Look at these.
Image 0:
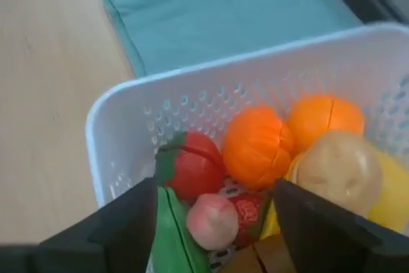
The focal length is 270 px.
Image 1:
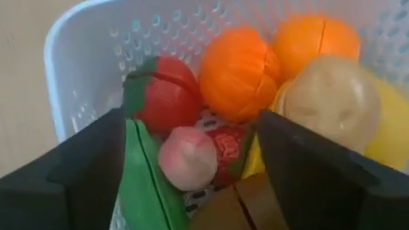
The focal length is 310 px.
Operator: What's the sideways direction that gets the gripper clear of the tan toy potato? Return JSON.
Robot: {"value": "left"}
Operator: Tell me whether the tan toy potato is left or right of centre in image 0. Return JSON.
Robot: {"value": "right"}
